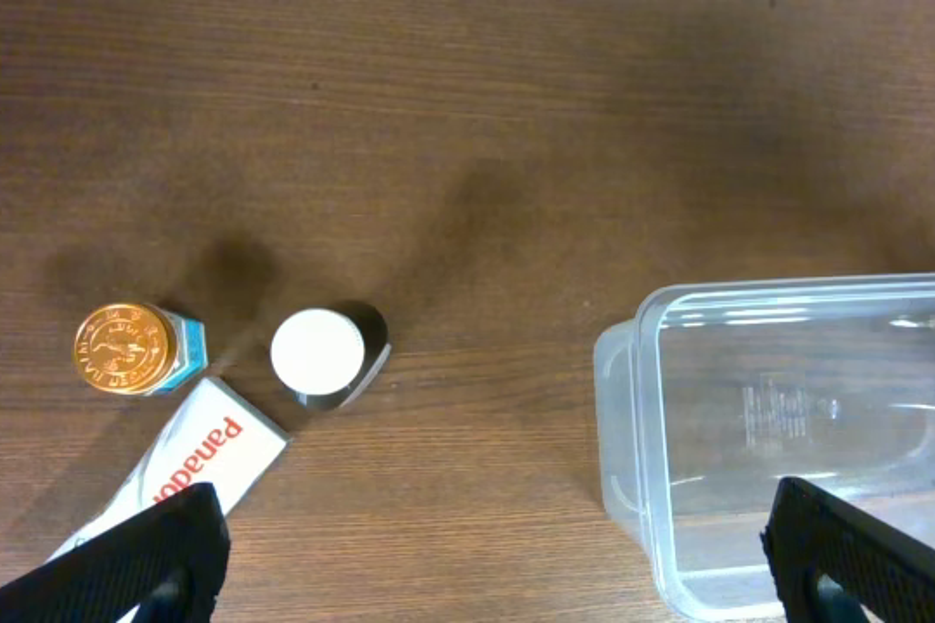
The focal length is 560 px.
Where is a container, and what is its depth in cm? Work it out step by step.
Position in the image: (141, 352)
Edges: (141, 305), (141, 393)
Span in pixels = 393 − 305 = 88 px
True span ≈ 3.8 cm
Depth = focal length × true span ÷ span in pixels = 560 × 3.8 ÷ 88 = 24.2 cm
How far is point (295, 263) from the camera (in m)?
0.304
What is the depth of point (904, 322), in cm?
35.6
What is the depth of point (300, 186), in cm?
30.9
